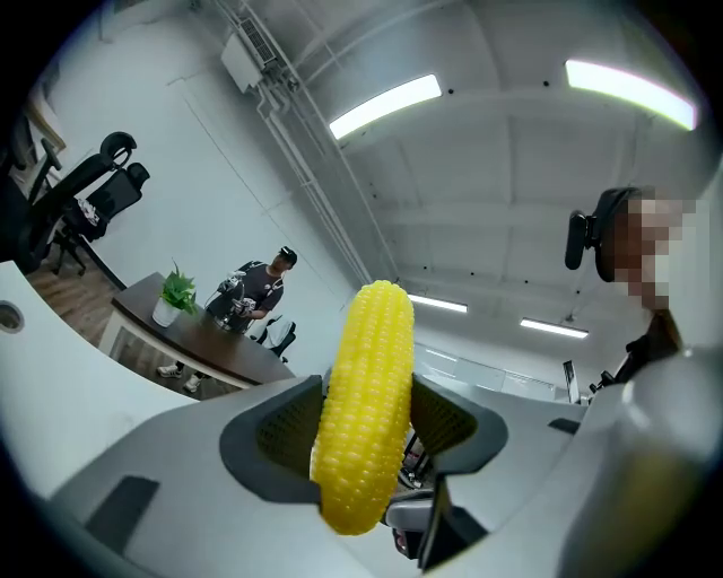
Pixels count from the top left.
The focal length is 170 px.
Q1. Point to a person, then give the depth in m.
A1. <258, 288>, 1.44 m

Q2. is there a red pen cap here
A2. no

